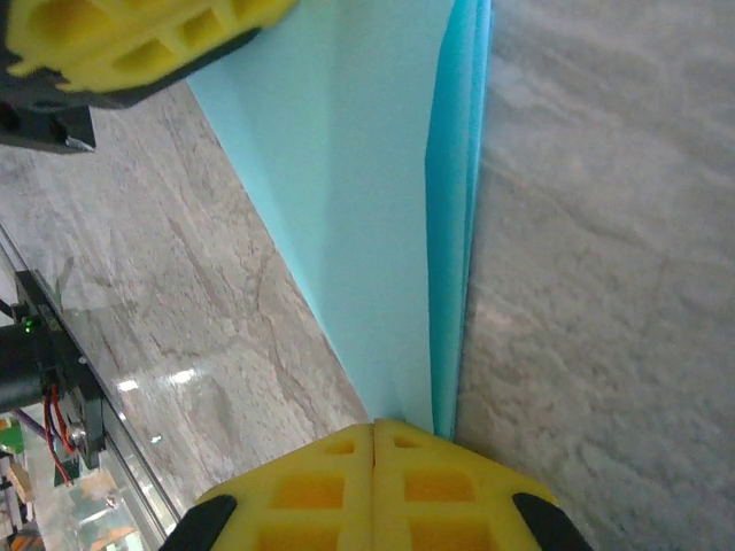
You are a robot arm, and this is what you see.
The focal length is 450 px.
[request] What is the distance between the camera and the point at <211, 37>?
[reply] 8 centimeters
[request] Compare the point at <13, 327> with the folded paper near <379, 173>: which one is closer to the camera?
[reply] the folded paper near <379, 173>
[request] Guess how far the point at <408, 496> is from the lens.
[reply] 7 centimeters
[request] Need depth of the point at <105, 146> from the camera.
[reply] 19 centimeters
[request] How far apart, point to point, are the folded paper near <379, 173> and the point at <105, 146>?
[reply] 17 centimeters
